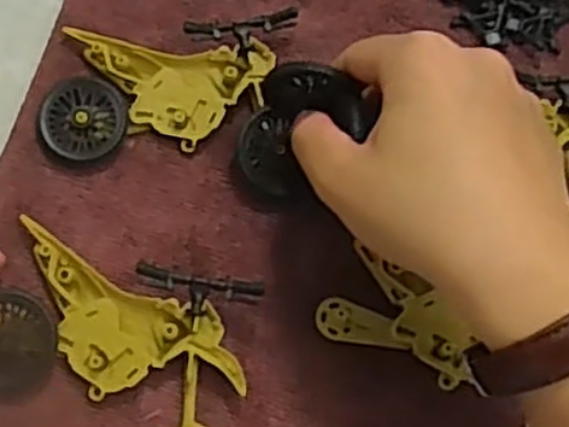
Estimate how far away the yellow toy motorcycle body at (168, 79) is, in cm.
36.8
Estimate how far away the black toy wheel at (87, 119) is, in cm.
36.8
